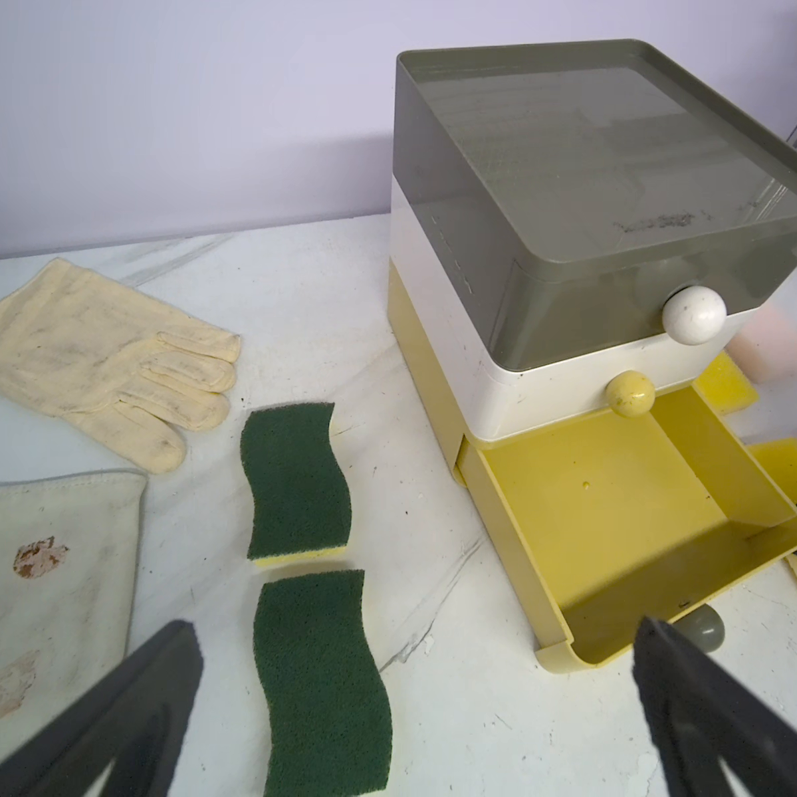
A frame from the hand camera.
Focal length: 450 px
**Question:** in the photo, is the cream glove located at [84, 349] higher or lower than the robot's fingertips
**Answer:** higher

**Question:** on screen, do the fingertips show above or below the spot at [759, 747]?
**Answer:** above

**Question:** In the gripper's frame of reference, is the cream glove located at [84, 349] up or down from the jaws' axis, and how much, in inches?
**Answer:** down 2.4

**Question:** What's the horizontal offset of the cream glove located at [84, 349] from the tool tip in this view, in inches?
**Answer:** left 11.7

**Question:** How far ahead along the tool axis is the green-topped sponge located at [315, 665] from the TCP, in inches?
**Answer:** 4.3

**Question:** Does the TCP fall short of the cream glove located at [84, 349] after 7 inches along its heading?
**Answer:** yes

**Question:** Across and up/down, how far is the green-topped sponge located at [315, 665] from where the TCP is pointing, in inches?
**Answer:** left 2.5; down 6.8

